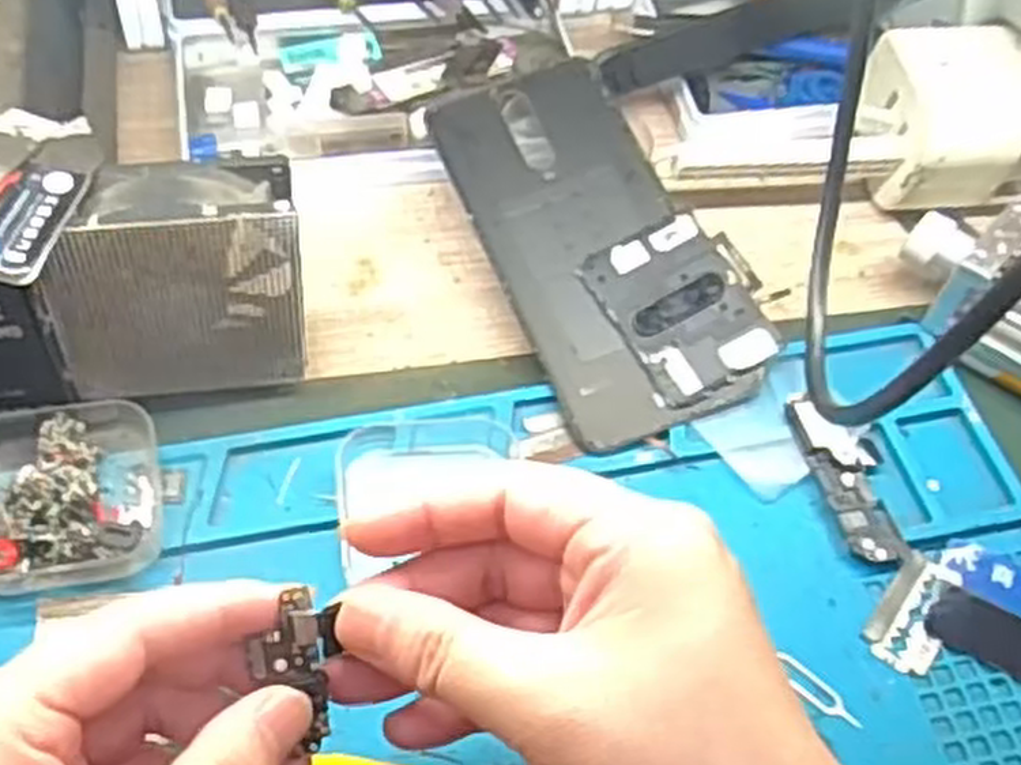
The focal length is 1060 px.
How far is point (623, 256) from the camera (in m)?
0.408
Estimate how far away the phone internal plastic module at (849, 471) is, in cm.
36.9
